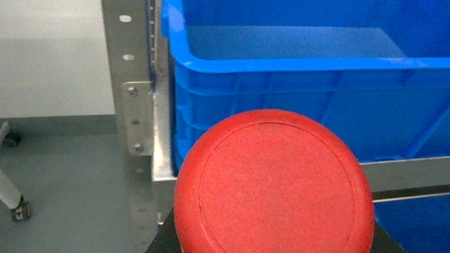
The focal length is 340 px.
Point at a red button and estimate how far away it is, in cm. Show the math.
Position in the image: (273, 202)
Edges: (175, 200), (372, 200)
Apparent span = 372 - 175 = 197 px
Actual span ≈ 3.7 cm
Depth = focal length × actual span / apparent span = 340 × 3.7 / 197 = 6.4 cm
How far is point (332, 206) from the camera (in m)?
0.063
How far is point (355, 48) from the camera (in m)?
0.603
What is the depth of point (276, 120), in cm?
7.0
